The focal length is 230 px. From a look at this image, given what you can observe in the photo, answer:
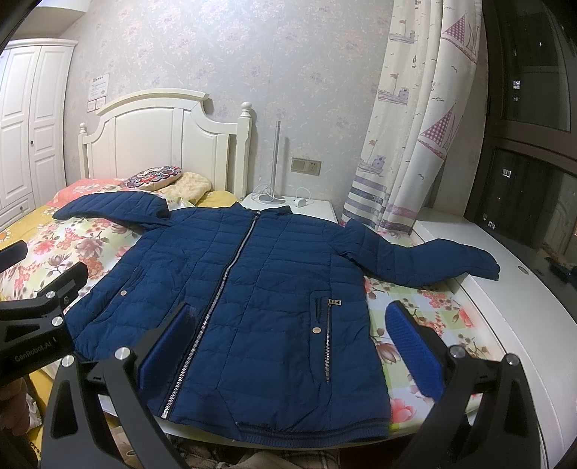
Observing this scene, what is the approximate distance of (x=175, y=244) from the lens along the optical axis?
19.45 inches

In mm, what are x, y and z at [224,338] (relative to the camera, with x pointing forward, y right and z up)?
(284, -88, -141)

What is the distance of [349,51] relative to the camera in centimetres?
100.9

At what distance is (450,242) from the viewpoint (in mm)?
494

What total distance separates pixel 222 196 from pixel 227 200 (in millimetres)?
62

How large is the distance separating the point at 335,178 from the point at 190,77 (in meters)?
1.161

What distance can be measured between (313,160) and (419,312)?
1126 mm

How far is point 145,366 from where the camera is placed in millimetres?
60

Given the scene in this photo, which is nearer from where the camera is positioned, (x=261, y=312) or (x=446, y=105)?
(x=261, y=312)

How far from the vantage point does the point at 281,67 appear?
109.6 centimetres

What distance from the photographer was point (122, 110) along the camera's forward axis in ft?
3.881

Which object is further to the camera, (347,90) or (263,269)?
(347,90)

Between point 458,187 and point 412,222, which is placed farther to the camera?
point 458,187

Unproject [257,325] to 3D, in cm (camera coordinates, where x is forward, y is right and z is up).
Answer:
(31.6, -4.5, -13.2)

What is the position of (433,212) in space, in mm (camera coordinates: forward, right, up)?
(835, 608, 96)

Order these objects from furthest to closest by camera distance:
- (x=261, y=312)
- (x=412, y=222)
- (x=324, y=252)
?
(x=412, y=222)
(x=324, y=252)
(x=261, y=312)

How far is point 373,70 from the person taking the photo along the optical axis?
1045 millimetres

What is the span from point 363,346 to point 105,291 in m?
0.450

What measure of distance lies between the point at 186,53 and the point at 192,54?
5.2 cm

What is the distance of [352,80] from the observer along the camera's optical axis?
1094 millimetres

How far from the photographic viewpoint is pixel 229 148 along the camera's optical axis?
1.304 m

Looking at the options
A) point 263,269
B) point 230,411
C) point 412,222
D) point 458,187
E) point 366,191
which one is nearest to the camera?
point 230,411

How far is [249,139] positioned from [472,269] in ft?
4.170
